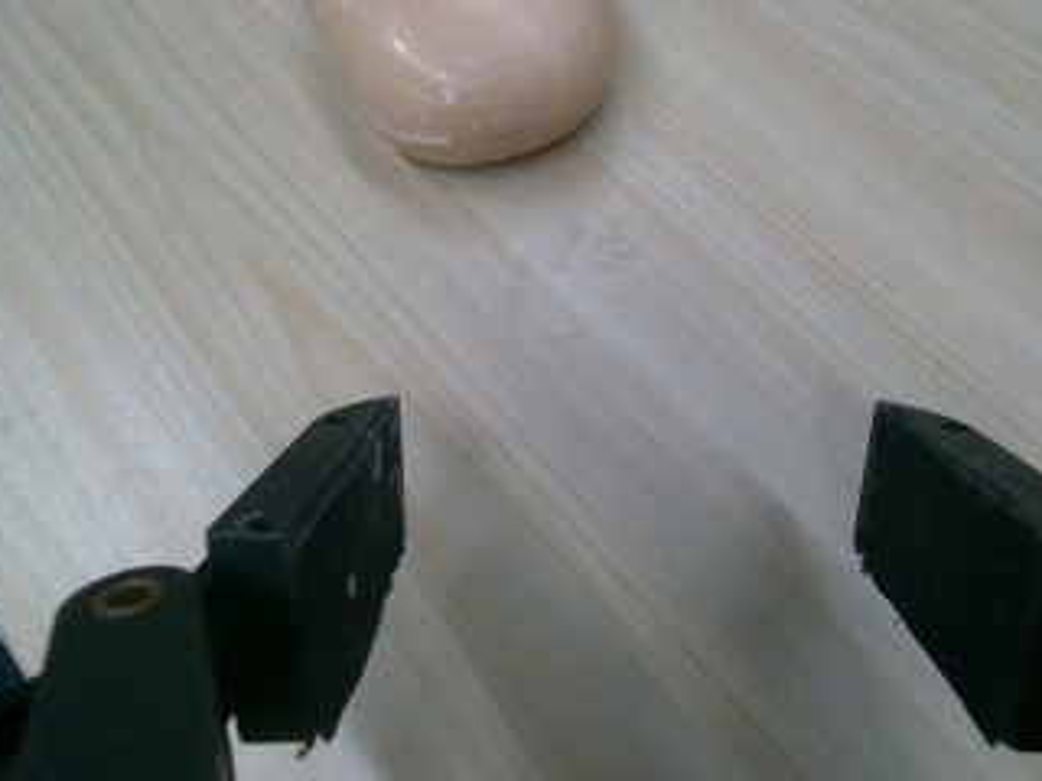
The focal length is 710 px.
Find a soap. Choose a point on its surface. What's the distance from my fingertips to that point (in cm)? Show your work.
Where the fingertips would meet: pixel (618, 431), depth ≈ 11.2 cm
Soap: pixel (473, 76), depth ≈ 12.4 cm
Ahead = object depth - fingertip depth = 12.4 - 11.2 = 1.2 cm
Right of the fingertips ≈ -2.4 cm
Down from the fingertips ≈ -6.1 cm
Distance = √(ahead² + right² + down²) = √(1.2² + (-2.4)² + (-6.1)²) = 6.7 cm
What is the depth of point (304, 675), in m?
0.066
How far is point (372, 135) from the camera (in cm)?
14.8
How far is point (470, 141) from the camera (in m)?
0.132
